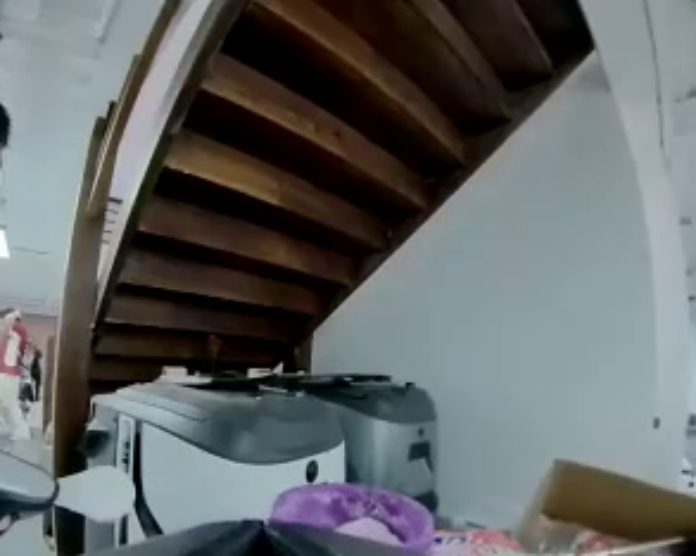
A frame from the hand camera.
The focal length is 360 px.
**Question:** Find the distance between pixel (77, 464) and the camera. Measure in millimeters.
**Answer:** 1188 millimeters

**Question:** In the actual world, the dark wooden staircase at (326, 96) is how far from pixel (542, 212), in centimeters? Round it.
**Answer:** 96 centimeters

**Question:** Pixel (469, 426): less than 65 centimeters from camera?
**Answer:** no

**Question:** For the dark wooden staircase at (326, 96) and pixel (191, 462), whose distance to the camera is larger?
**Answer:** the dark wooden staircase at (326, 96)

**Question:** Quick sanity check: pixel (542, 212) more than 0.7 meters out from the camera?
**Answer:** yes

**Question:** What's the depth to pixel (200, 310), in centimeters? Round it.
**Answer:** 174 centimeters

